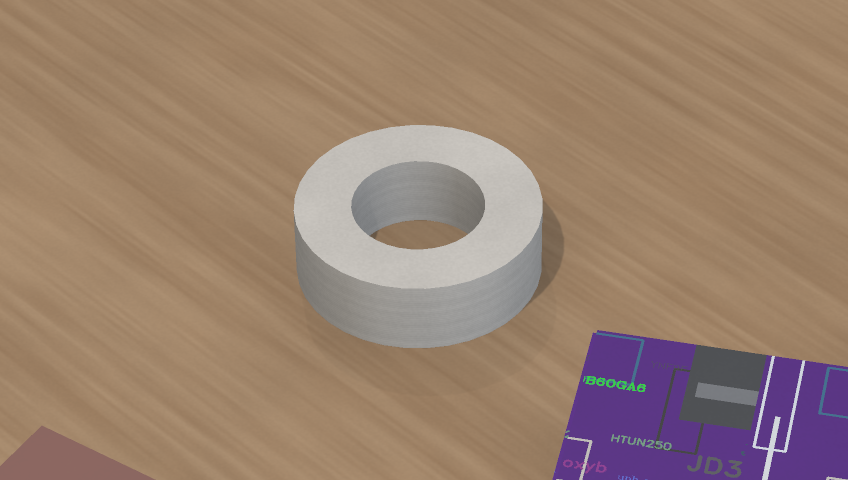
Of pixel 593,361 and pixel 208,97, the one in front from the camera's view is pixel 593,361.
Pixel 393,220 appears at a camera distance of 79.9 centimetres.
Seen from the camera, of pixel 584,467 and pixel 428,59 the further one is pixel 428,59.
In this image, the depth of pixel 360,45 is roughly 85.2 centimetres.
